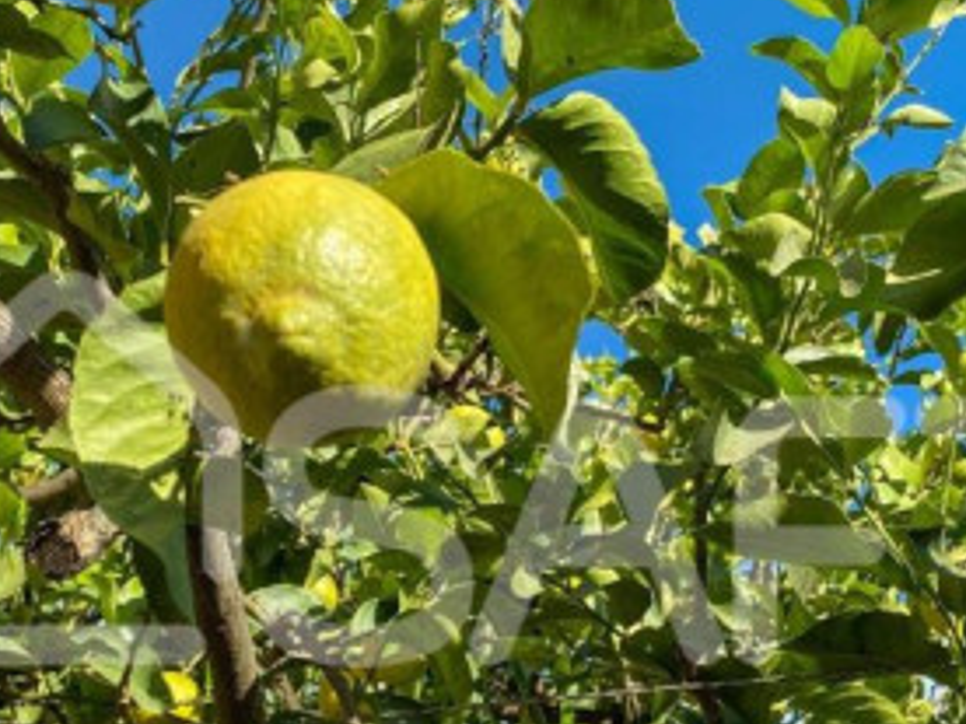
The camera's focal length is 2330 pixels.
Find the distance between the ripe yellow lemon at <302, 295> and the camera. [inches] 25.7 inches
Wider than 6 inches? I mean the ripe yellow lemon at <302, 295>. No
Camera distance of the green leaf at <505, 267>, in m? 0.674 metres
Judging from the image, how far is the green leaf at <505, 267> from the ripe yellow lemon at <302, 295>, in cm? 6.2 centimetres
